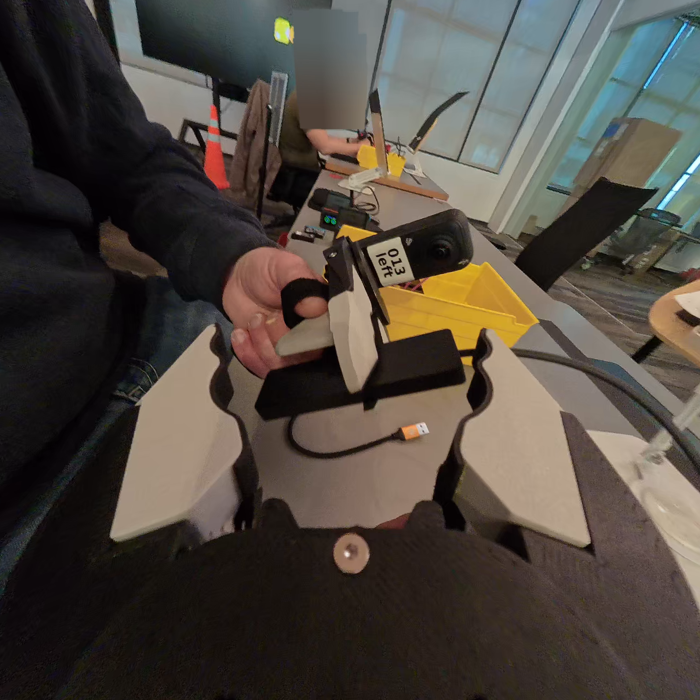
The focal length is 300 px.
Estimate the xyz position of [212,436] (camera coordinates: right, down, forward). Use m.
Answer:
(-0.034, 0.022, 0.074)

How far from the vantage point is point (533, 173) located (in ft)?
14.26

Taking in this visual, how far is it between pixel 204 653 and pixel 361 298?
156 mm

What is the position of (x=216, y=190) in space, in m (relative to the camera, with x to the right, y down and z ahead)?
(-0.155, -0.187, 0.345)

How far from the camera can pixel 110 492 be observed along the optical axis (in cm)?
6.2

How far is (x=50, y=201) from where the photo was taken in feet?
0.68

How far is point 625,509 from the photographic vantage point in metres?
0.06

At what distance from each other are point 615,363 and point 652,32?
5.67m

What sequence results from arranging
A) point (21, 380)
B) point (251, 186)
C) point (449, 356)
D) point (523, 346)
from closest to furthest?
point (449, 356)
point (21, 380)
point (523, 346)
point (251, 186)

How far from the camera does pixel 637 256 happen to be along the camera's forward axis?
4.78 m

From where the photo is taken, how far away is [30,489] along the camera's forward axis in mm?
210

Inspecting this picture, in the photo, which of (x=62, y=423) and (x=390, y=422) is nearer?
(x=62, y=423)

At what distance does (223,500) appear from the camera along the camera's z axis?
0.215ft

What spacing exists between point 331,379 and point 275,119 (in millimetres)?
1905

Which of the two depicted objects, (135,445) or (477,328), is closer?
(135,445)

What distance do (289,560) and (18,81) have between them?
13.94 inches

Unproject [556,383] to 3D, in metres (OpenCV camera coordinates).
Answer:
(0.337, 0.053, 0.481)

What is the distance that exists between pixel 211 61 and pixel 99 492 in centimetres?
407.5

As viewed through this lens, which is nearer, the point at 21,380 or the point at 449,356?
the point at 449,356

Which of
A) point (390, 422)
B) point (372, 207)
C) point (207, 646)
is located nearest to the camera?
point (207, 646)

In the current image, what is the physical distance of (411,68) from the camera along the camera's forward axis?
393.7cm

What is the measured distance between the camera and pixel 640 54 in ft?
11.89

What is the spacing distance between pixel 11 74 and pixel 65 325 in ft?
0.58
